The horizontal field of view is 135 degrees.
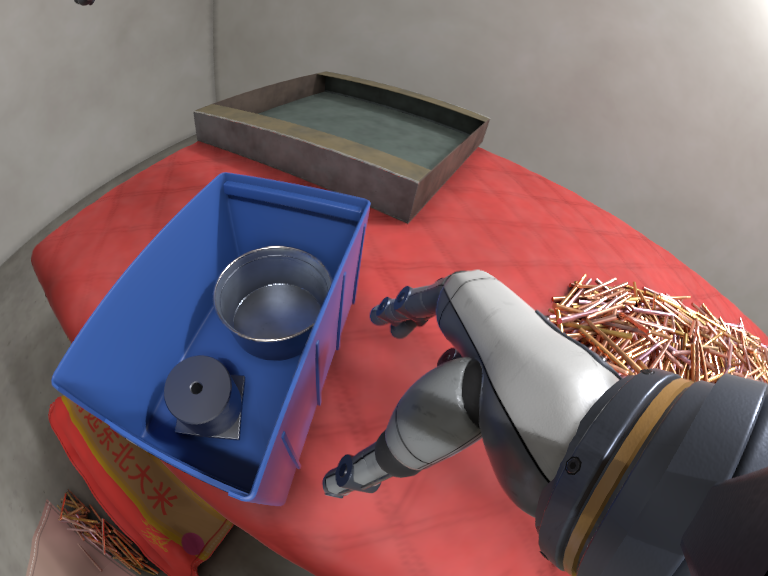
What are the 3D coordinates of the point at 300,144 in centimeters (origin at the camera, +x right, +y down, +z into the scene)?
(-12.8, -22.0, 45.6)

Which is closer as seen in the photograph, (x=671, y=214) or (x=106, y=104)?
(x=671, y=214)

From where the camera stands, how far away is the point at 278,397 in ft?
0.87

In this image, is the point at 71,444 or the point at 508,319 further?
the point at 71,444

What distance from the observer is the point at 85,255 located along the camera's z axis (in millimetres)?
326

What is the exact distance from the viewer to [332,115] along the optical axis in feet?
2.34

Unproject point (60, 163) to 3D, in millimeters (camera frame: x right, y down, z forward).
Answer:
(-1456, -560, 863)

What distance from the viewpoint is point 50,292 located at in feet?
0.94

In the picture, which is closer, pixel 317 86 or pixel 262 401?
pixel 262 401

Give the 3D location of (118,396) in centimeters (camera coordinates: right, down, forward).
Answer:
(-20.3, 8.3, 18.0)

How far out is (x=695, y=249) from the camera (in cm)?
83.4

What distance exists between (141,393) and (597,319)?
471 mm

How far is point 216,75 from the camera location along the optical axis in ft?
4.62

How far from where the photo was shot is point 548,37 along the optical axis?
0.72 metres

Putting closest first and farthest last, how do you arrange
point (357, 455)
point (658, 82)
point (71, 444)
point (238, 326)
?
point (357, 455)
point (238, 326)
point (71, 444)
point (658, 82)

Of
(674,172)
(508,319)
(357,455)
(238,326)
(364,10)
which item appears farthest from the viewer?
(364,10)

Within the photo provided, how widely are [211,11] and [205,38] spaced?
0.16 metres

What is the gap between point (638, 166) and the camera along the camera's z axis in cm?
81.8

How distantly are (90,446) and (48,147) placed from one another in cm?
130.3

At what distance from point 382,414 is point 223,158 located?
528mm

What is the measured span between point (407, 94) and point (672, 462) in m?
0.85

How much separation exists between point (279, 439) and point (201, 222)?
8.29 inches

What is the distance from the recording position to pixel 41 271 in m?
0.30
